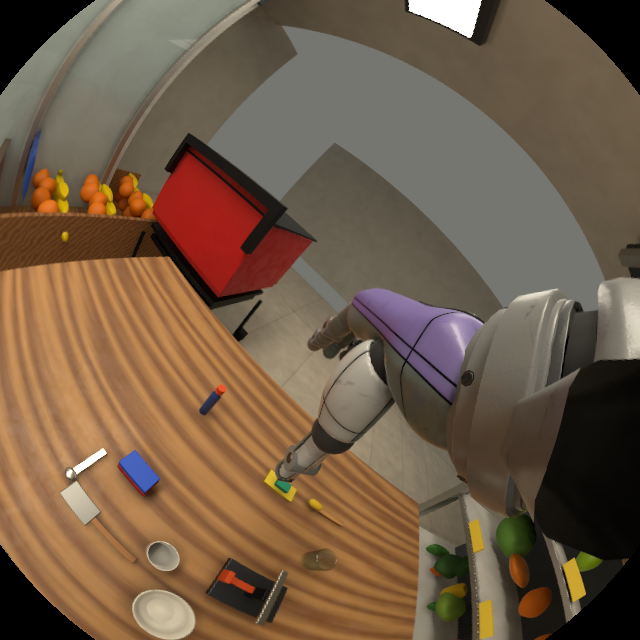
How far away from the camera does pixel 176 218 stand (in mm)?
1192

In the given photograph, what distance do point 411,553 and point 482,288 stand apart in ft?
22.18

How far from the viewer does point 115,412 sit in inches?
14.23

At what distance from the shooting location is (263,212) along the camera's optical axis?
1.05 m

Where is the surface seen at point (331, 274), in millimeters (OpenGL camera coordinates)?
(326, 1288, -6582)

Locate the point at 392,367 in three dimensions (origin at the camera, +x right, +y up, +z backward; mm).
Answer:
(24, -16, -74)

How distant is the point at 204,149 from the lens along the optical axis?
990mm

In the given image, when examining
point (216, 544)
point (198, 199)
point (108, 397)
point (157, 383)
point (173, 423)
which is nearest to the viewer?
point (216, 544)

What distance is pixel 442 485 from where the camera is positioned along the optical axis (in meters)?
2.63

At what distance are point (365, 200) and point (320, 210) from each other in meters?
1.32

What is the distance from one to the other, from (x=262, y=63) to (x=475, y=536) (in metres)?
5.50

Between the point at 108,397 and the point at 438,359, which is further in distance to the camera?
the point at 108,397

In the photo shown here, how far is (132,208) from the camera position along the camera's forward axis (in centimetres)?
133.2

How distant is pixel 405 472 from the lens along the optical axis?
2325 mm

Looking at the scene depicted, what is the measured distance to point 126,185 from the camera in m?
1.36

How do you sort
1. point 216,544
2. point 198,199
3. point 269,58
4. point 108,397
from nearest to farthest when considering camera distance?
point 216,544, point 108,397, point 198,199, point 269,58

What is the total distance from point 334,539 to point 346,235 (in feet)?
21.43

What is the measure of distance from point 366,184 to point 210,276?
6105 millimetres

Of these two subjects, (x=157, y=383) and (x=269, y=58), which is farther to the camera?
(x=269, y=58)

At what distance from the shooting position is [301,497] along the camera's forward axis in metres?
0.55

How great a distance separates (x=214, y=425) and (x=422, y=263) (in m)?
6.40

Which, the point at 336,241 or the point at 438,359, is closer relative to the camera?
the point at 438,359

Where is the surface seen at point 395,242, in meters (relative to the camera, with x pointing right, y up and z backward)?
(2.049, 2.104, -5.939)
